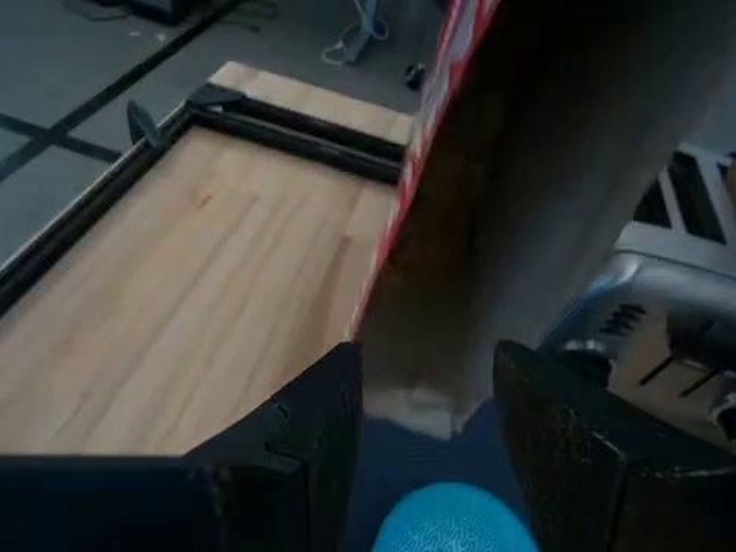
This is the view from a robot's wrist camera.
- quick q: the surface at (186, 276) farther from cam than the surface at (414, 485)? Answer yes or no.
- yes
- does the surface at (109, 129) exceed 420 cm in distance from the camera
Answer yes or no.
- no
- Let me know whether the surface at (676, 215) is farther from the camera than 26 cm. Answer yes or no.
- yes
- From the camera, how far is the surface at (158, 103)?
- roughly 224.5 cm
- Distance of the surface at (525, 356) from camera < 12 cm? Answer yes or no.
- yes
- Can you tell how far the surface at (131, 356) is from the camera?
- roughly 44.8 cm
